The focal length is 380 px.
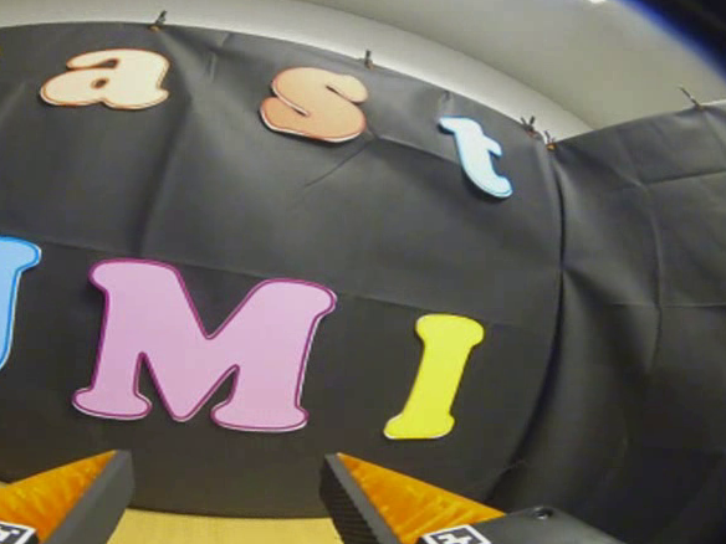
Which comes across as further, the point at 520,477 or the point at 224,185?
the point at 520,477

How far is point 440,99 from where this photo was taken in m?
0.801

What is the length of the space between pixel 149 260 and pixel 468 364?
0.631 meters

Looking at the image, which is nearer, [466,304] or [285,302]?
[285,302]

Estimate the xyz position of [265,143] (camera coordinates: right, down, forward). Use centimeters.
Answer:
(-14.3, -24.9, 58.5)

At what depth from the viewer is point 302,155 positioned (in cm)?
61.0

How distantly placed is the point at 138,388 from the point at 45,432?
0.198 meters

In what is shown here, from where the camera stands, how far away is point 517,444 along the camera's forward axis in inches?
33.08

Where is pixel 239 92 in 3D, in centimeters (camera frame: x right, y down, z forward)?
(-18.2, -38.1, 58.3)

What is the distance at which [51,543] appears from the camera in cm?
3.9

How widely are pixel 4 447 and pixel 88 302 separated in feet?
1.156

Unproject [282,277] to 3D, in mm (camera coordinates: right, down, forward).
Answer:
(-123, 10, 570)

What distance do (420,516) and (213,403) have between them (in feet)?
1.669

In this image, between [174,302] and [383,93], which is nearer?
[174,302]

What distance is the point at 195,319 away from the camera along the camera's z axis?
502mm

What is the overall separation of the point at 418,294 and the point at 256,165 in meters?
0.371

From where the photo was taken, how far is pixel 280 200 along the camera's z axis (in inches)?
22.86

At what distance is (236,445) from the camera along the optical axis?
0.525 metres

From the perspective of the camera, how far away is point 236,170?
553mm

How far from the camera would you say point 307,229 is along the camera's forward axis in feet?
1.955

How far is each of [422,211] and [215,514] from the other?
76.0 centimetres
